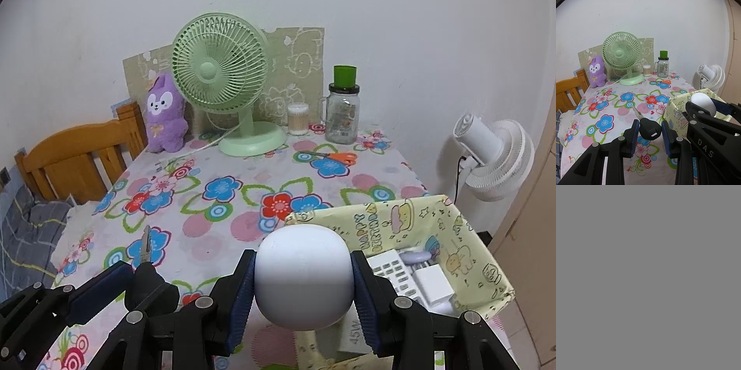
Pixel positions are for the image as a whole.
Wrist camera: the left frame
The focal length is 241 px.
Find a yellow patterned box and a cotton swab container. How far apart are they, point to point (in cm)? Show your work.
Yellow patterned box: at (476, 265), depth ≈ 19.2 cm
Cotton swab container: at (298, 119), depth ≈ 59.0 cm
Gap across the image ≈ 32.7 cm
Depth gap = 59.0 - 19.2 = 39.8 cm
Total distance = √(gap across the image² + depth gap²) = √(32.7² + 39.8²) = 51.5 cm
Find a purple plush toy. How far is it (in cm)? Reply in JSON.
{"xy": [165, 116], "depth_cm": 52.4}
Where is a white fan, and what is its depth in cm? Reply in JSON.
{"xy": [496, 159], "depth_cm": 53.7}
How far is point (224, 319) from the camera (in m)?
0.070
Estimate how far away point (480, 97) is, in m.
0.621
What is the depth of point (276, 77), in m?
0.590
